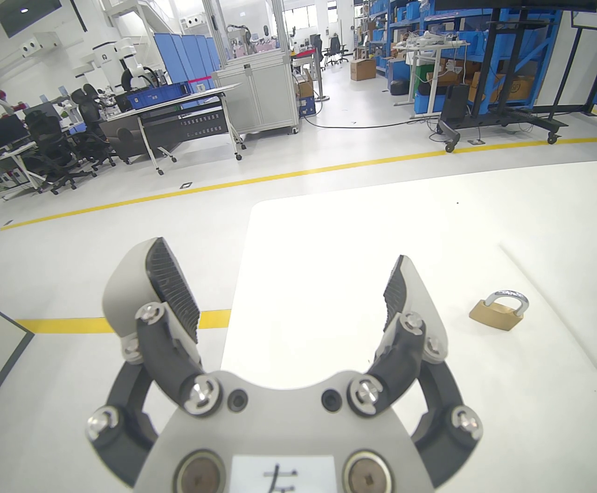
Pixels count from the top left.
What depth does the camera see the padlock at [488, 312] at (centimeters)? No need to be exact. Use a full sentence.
From the lens, the padlock at [488, 312] is about 25 cm away.
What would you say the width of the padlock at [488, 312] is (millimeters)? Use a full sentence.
To grasp the padlock at [488, 312], the gripper must open about 47 mm.
